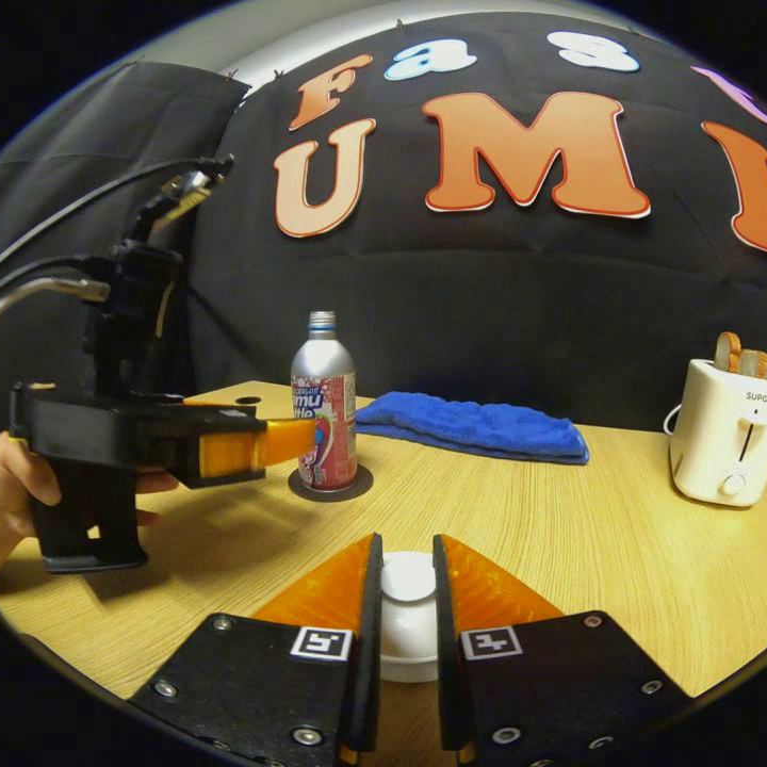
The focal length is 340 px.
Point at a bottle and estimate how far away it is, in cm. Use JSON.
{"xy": [322, 365], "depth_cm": 30.2}
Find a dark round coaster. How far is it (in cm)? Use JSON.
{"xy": [360, 486], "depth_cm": 36.0}
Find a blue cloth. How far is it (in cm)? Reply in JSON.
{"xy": [516, 433], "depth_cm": 46.5}
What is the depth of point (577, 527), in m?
0.272
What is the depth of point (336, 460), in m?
0.335
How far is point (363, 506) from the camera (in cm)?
31.9
